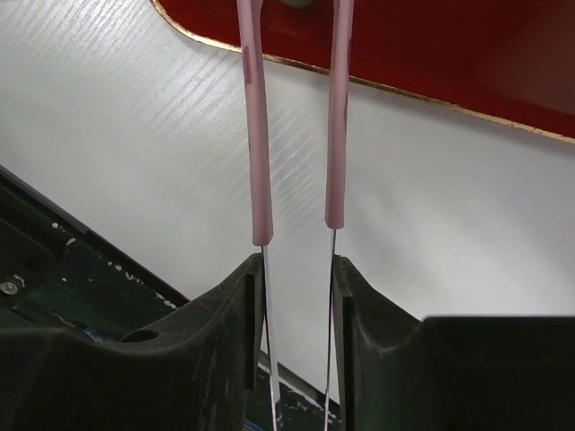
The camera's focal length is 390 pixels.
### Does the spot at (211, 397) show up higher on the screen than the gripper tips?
no

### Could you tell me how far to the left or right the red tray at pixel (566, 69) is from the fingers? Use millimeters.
120 to the right

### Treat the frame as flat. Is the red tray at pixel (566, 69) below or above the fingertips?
above

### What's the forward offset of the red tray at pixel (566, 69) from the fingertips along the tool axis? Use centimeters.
8.2

